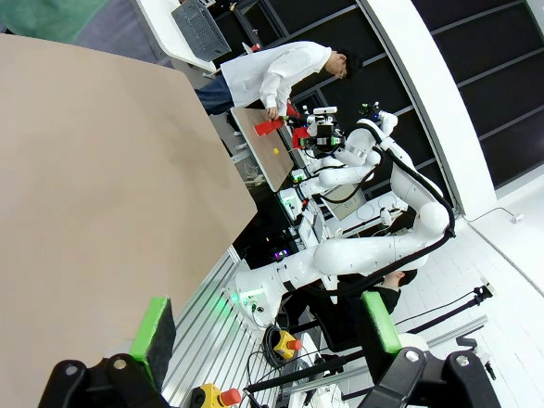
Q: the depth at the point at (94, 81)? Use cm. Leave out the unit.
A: 61.1
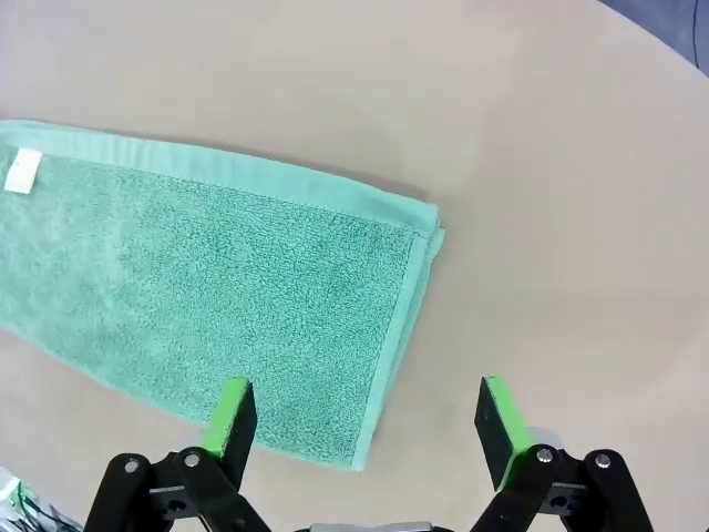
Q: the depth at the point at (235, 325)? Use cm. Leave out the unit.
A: 23.2
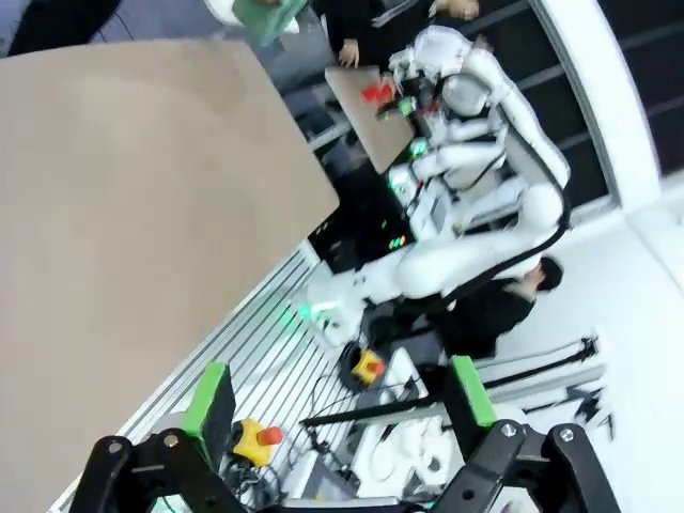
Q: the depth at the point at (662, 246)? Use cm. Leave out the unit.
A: 265.5
